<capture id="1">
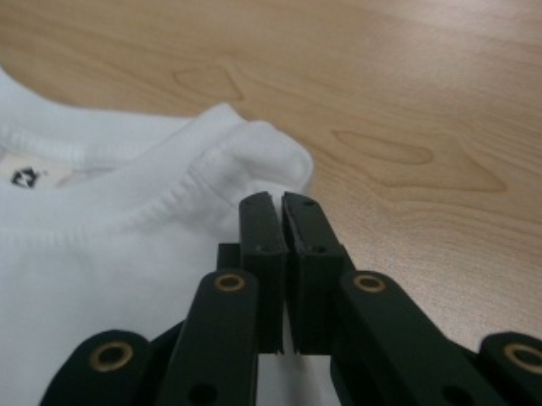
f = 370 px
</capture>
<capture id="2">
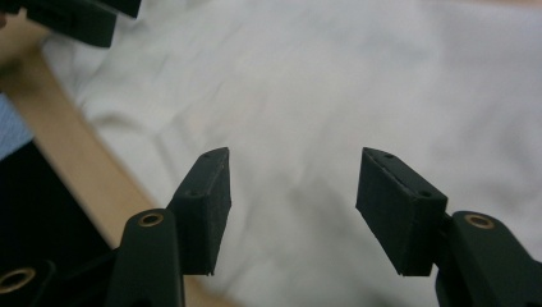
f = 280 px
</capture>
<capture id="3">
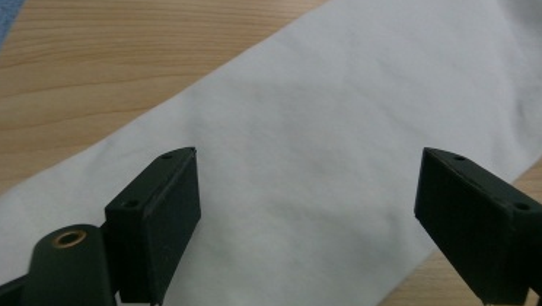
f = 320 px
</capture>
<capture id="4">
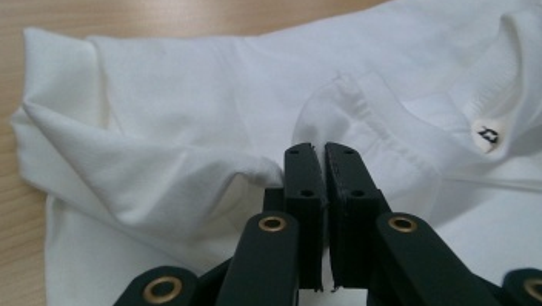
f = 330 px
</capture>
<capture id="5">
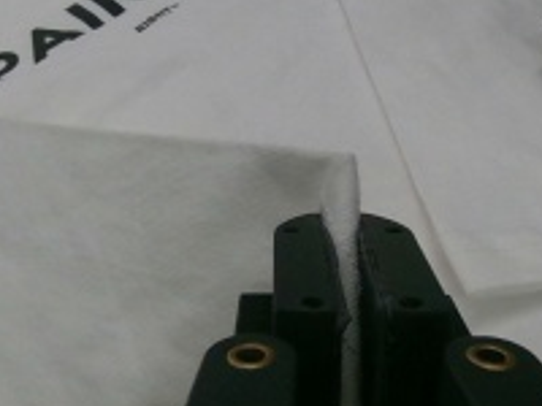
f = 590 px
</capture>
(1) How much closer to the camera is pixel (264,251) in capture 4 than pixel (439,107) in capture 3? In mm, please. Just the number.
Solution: 83
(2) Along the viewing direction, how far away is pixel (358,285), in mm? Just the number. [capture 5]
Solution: 94
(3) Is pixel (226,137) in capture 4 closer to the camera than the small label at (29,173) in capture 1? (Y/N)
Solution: N
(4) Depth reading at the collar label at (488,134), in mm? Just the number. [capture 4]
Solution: 162
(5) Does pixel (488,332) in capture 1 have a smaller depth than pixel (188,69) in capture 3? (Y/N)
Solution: Y
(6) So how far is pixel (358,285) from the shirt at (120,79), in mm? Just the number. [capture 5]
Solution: 161
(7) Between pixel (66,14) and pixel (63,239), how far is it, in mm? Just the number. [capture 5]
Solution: 122
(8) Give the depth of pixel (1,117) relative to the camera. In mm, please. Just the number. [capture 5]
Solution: 220
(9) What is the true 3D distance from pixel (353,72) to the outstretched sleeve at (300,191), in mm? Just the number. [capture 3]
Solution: 69
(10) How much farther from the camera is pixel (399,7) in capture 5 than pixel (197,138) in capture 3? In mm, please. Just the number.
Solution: 104
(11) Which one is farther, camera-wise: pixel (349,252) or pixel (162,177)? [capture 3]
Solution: pixel (349,252)
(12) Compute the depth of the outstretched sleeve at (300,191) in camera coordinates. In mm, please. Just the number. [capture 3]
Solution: 118
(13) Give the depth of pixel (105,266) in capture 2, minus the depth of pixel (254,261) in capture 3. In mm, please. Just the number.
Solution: -42
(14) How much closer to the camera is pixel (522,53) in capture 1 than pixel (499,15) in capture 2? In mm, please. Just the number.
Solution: 30
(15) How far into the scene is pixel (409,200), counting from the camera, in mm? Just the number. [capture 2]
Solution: 72
